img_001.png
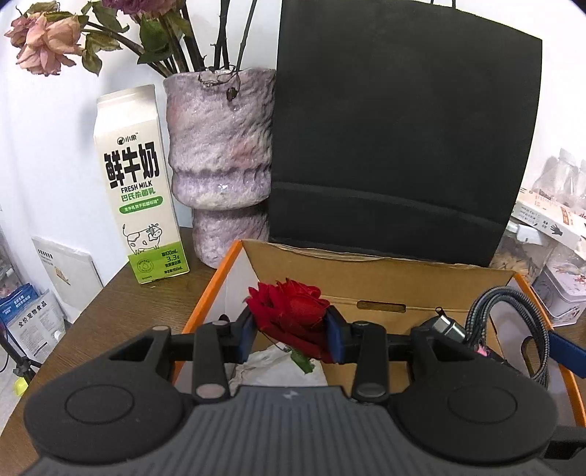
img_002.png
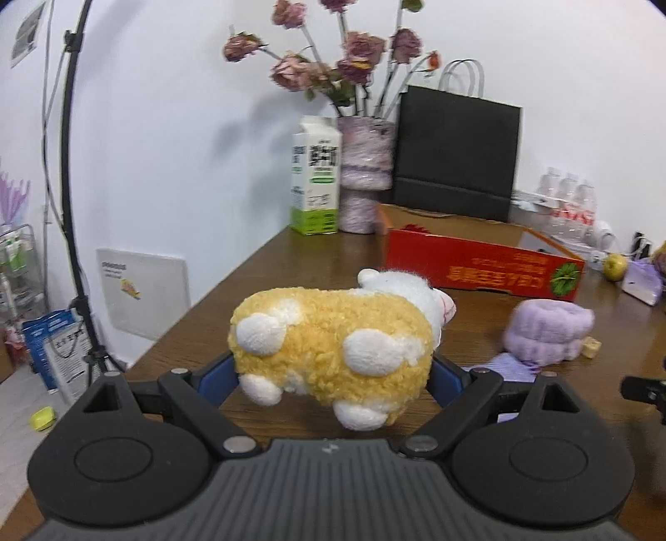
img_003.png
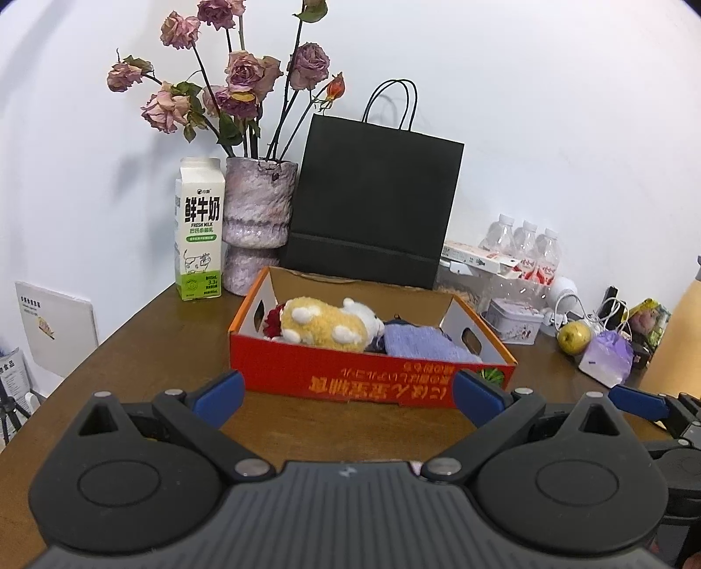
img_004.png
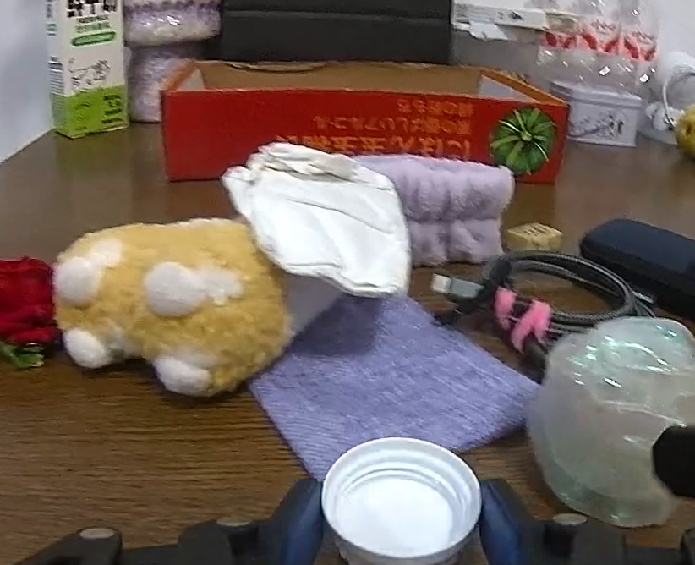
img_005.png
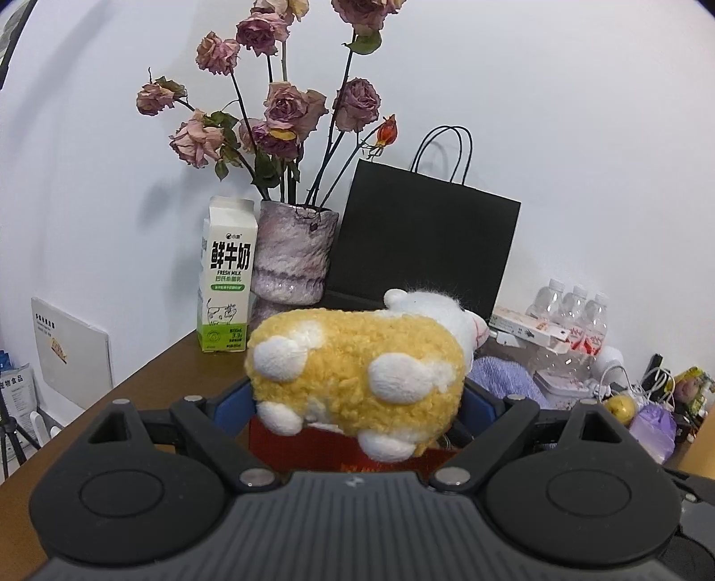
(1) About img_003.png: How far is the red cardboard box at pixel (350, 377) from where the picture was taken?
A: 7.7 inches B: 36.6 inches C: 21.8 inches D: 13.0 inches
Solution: D: 13.0 inches
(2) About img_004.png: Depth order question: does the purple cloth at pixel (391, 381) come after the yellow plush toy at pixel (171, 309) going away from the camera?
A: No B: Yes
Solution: B: Yes
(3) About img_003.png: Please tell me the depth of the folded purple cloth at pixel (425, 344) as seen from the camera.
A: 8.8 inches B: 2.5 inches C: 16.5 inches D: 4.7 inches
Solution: C: 16.5 inches
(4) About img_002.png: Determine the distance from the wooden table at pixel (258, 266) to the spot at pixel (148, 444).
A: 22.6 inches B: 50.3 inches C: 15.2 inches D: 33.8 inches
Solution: C: 15.2 inches
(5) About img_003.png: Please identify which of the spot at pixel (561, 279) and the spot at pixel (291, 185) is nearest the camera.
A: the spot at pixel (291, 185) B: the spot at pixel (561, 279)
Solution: A: the spot at pixel (291, 185)
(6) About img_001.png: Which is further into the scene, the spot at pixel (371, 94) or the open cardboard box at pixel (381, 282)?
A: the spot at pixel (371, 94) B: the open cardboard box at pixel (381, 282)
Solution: B: the open cardboard box at pixel (381, 282)
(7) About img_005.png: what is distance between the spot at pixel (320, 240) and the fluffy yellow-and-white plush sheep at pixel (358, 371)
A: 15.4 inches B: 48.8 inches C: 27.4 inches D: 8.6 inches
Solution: A: 15.4 inches
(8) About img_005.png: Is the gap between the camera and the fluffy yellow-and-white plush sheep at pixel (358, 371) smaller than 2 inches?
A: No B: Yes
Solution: A: No
